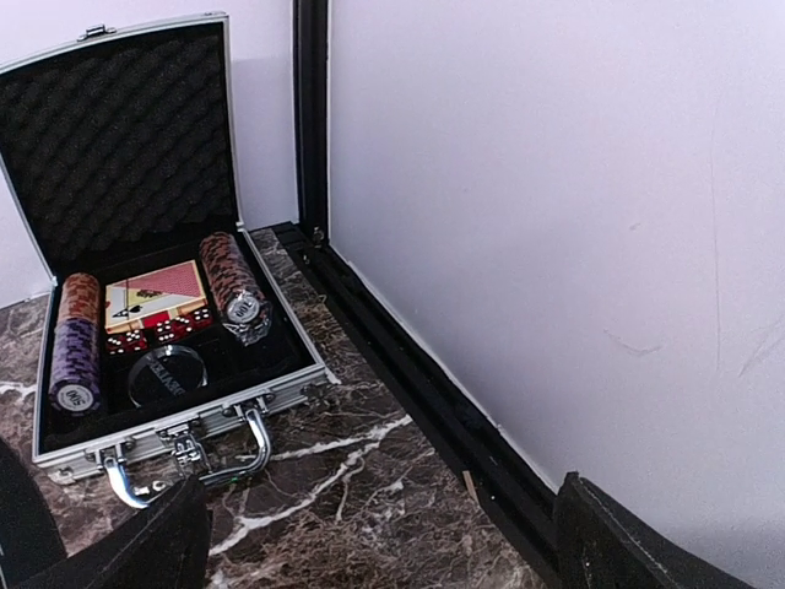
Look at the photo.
1. Give the horizontal offset in the image from the fingertips to the silver case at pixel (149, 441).
[A] right by 0.141 meters
[B] left by 0.141 meters
B
2. gripper pushed 0.074 meters where it points... still short of the silver case?
[A] Yes
[B] No
A
